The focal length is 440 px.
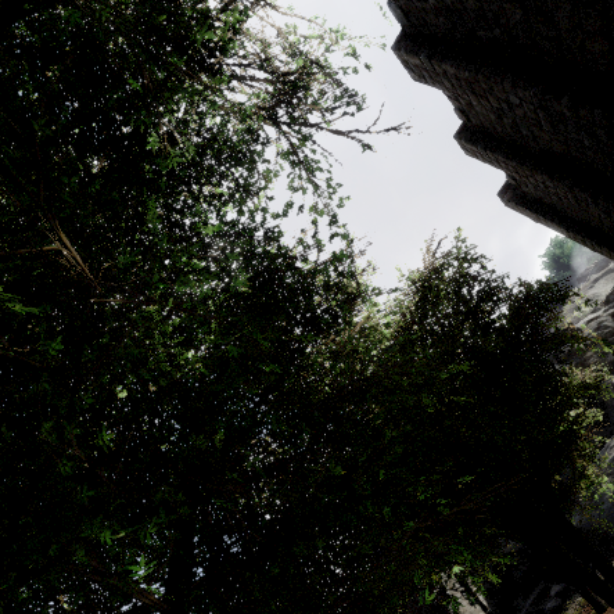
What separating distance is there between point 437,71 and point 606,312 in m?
24.4

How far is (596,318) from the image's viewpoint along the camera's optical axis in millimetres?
27662

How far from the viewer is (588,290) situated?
166ft

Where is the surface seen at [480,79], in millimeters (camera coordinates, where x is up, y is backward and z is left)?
(4727, -9587, -3672)

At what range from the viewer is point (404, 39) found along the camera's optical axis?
11.0 m

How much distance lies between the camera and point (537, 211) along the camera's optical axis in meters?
17.0

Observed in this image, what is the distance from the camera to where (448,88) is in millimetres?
11097

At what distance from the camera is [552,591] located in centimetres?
1988

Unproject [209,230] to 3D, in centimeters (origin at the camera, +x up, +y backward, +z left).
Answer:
(47, -294, 61)

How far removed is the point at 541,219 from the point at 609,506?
46.2 feet

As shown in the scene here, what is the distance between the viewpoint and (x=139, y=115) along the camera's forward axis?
2.60 meters

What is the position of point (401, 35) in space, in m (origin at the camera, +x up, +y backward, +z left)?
(6.38, -11.08, -2.28)

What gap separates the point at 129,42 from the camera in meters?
2.48

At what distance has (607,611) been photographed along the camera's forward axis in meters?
13.6
